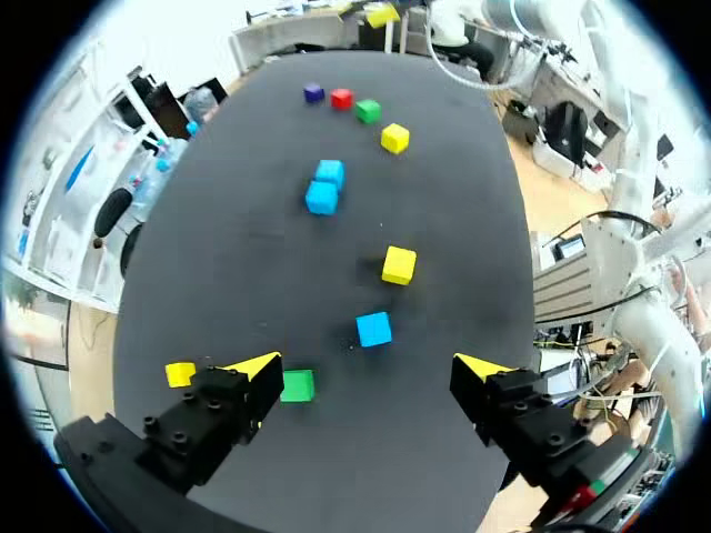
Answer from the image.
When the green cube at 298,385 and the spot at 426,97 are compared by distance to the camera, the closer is the green cube at 298,385.
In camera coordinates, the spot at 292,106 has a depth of 14.9 in.
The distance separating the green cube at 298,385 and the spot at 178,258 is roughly 10.6 in.
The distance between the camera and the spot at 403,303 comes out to 10.3 in.
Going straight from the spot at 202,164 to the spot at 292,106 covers 8.6 in.
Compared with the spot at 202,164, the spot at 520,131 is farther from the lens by 37.1 in.
